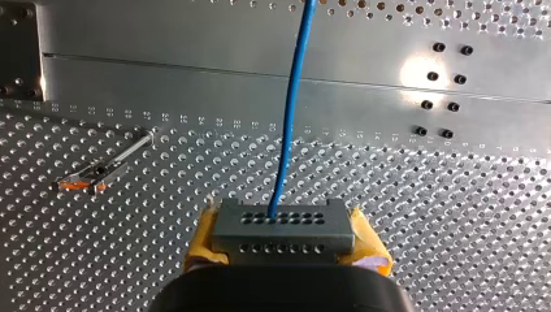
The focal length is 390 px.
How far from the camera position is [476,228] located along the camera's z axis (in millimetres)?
480

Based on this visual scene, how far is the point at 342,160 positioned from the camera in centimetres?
45.3

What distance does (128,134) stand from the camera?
441mm

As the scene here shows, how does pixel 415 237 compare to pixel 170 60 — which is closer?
pixel 170 60

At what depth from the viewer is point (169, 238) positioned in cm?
48.1

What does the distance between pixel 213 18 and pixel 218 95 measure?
0.078 m

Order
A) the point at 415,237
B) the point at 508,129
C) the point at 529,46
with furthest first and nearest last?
the point at 415,237, the point at 508,129, the point at 529,46

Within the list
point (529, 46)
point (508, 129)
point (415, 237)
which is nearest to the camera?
point (529, 46)

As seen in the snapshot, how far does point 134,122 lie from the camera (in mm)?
438

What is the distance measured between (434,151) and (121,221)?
379 millimetres

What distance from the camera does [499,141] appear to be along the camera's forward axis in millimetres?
447

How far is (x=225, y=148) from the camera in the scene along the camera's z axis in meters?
0.448

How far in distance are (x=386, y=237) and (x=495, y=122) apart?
0.591 ft

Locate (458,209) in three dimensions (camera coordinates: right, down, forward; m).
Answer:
(0.217, 0.052, 0.472)

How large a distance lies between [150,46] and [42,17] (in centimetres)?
11.2

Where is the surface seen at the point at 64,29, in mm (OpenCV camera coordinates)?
(-221, -143, 408)

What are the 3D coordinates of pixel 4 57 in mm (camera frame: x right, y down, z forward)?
(-288, -115, 412)

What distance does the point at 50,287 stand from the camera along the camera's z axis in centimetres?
50.0

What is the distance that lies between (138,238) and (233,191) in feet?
0.438

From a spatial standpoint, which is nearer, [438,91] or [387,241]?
[438,91]

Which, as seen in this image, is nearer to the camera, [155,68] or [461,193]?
[155,68]

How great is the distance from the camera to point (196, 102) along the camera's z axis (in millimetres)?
432

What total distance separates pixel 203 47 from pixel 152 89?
2.84 inches
